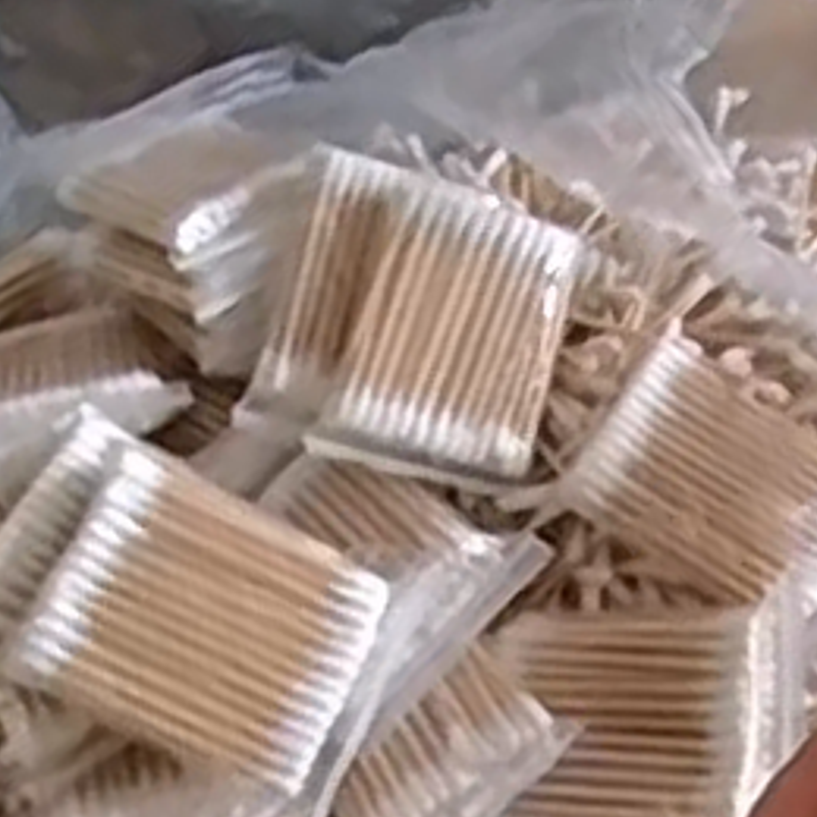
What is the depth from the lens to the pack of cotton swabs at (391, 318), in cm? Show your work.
Opposite edges: (462, 184), (382, 466)
True size across the view ~ 7.9 cm
Apparent size = sqrt((462 - 382)**2 + (466 - 184)**2) = 293 px
Focal length ~ 1980 px
Distance from the camera = focal length * true size / apparent size = 1980 * 7.9 / 293 = 53.4 cm
